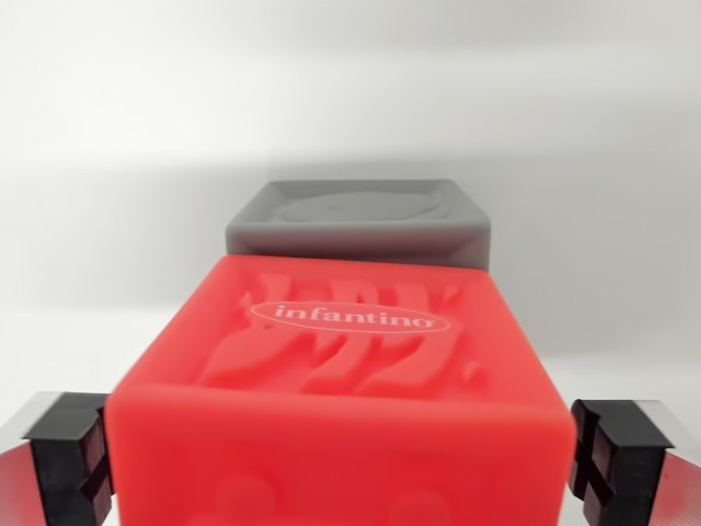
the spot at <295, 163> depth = 16.0 cm
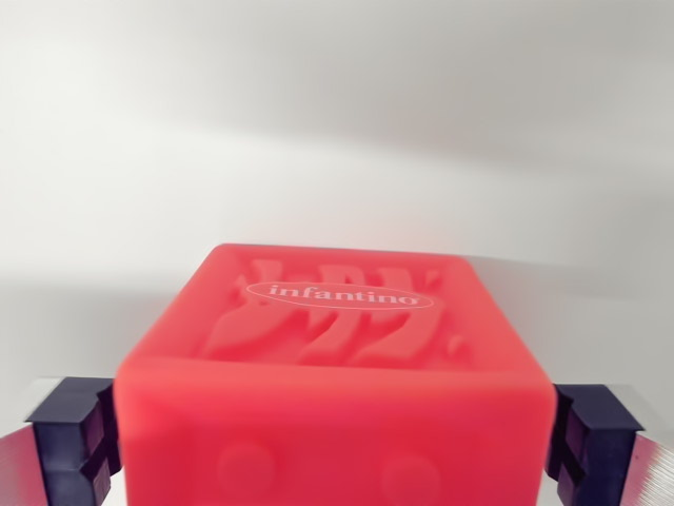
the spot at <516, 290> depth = 11.4 cm
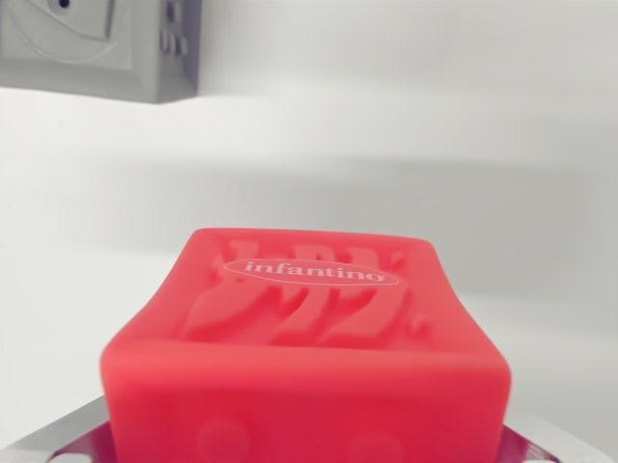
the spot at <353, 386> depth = 6.6 cm
